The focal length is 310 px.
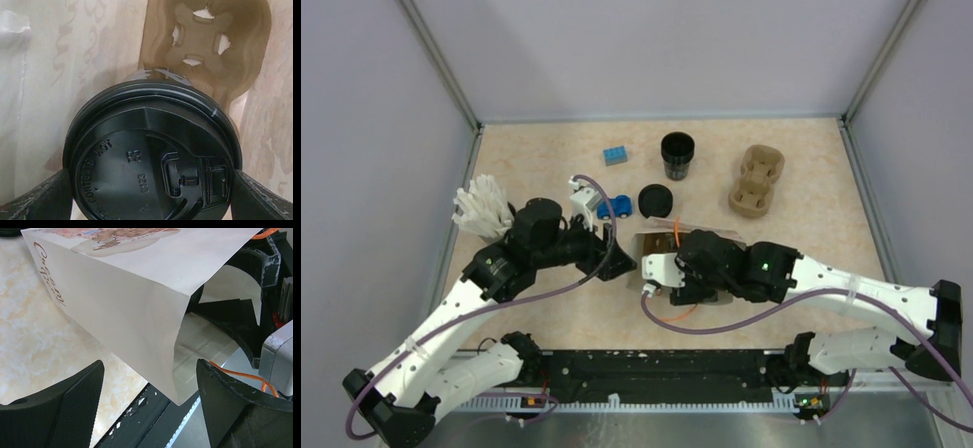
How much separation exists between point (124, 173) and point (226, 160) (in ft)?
0.15

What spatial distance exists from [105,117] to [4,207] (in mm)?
53

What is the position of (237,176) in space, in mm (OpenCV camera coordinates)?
(40, 29, 129)

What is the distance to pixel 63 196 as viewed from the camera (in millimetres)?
124

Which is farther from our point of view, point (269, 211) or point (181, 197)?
point (181, 197)

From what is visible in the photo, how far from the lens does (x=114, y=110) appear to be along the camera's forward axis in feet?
0.43

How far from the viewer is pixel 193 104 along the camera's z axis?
13.6cm

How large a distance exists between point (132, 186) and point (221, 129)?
0.05 m

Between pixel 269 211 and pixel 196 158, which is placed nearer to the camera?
pixel 269 211

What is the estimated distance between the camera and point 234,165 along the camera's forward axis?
0.14 meters

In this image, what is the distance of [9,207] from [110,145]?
50 mm

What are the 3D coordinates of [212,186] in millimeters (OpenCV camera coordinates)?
(31, 35, 138)

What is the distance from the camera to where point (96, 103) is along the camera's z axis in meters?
0.14

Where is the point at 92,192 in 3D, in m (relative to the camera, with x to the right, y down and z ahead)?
(-0.025, 0.039, 0.144)

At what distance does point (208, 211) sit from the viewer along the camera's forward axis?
5.58 inches

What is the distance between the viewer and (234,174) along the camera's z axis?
0.13m

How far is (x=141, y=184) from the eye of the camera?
0.14 meters

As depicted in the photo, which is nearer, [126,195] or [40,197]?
[40,197]

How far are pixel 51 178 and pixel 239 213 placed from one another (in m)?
0.08

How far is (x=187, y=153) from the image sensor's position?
13.5cm

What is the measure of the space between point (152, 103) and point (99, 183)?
0.151 ft
